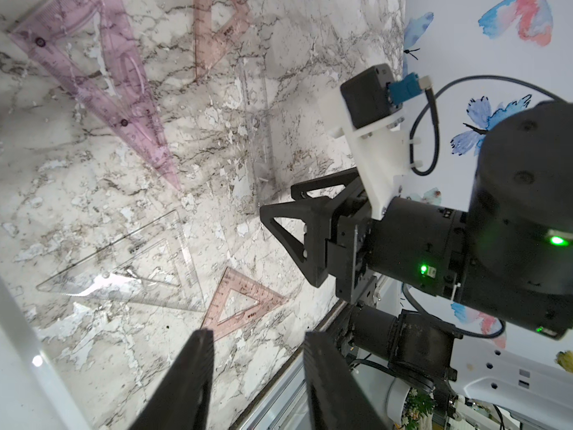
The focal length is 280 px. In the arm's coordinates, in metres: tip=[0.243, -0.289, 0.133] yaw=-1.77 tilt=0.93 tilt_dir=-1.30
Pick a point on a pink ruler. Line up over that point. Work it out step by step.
Pink ruler: pixel (214, 43)
Going straight down, the gripper lands at: (108, 261)
Gap right in the picture ≈ 0.080 m
Gap up in the picture ≈ 0.140 m
Picture right, in the arm's axes = (cos(yaw), sin(yaw)) = (cos(-1.77), sin(-1.77)) = (-0.198, -0.980)
Picture up, in the arm's axes = (-sin(yaw), cos(yaw)) = (0.980, -0.198)
Move = gap right * picture right + gap up * picture up = 0.080 * (-0.198, -0.980) + 0.140 * (0.980, -0.198) = (0.121, -0.106) m
New position = tip + move = (0.243, -0.289) + (0.121, -0.106) = (0.364, -0.395) m
Distance to move = sqrt(0.121^2 + (-0.106)^2) = 0.161 m
Lined up to begin with (within 0.02 m)? 0.161 >= 0.02, so no
